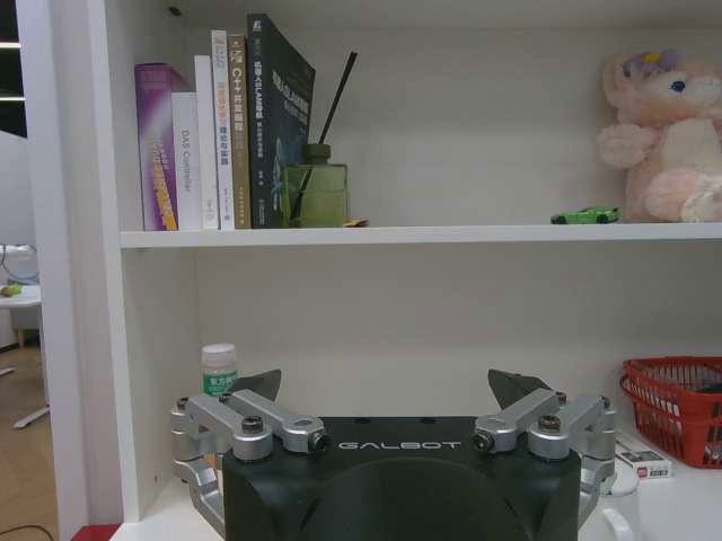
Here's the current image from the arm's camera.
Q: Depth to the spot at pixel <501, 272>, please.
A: 74.2 cm.
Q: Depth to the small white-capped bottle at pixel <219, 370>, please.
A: 52.5 cm.
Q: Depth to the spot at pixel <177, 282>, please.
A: 64.7 cm.
